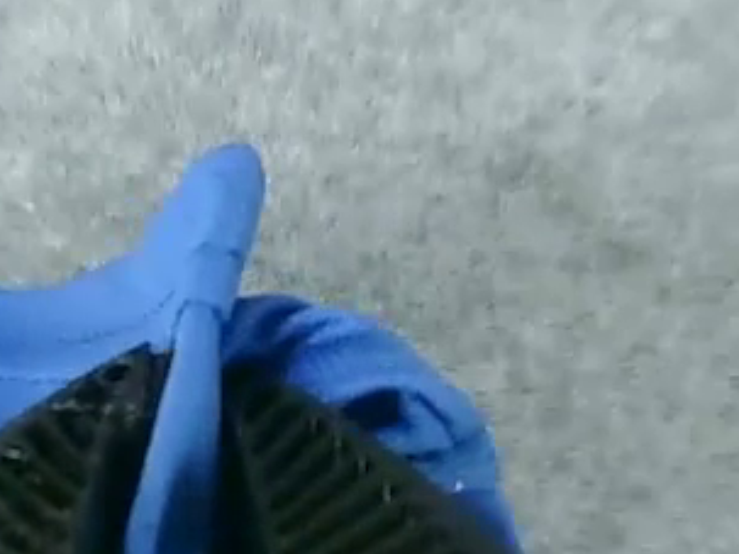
Q: Straight-line distance, the surface at (598, 294) to the surface at (76, 52) (mm)? Roughly is fine. Number only.
A: 132
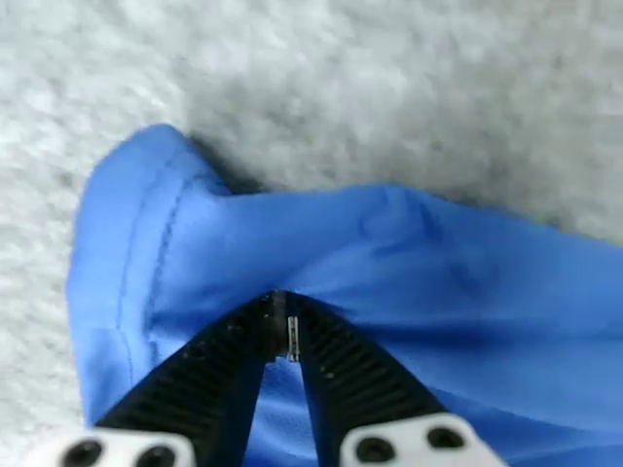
Q: Straight-line distance, the surface at (535, 161) to the surface at (27, 138) (mm)? Roughly is fine. Number only.
A: 108
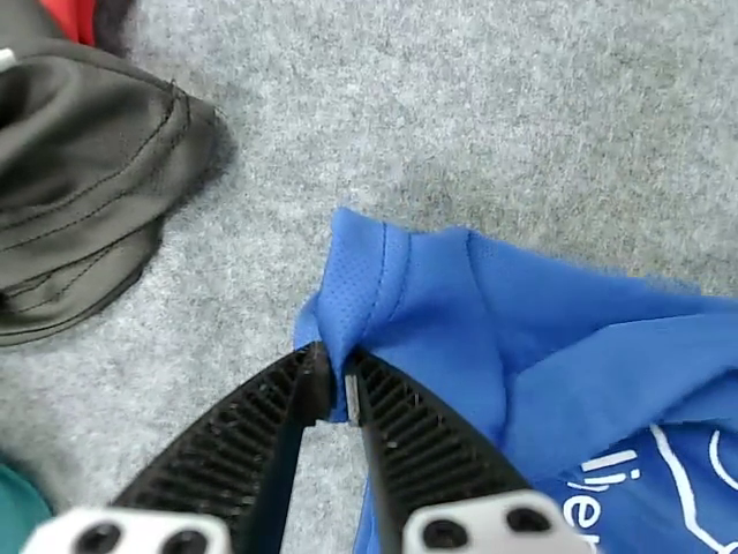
Q: Straight-line distance, the surface at (35, 185) to the surface at (679, 487) (mm)? Roughly is fine. Number only.
A: 217
